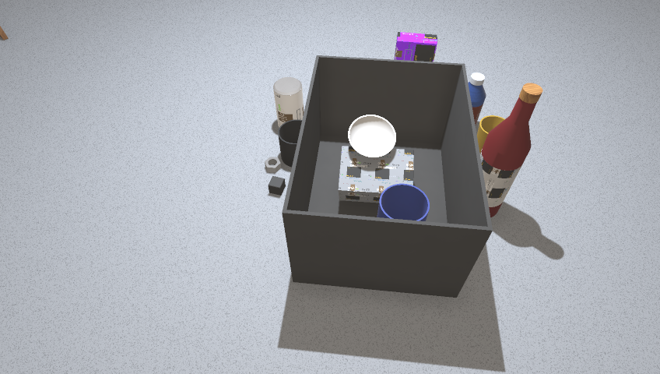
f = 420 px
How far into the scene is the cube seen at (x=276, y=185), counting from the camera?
About 0.889 meters.

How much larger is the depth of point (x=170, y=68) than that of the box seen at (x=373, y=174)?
About 0.357 meters.

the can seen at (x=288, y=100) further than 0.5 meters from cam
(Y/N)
Y.

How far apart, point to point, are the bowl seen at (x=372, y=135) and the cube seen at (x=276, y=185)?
About 0.227 meters.

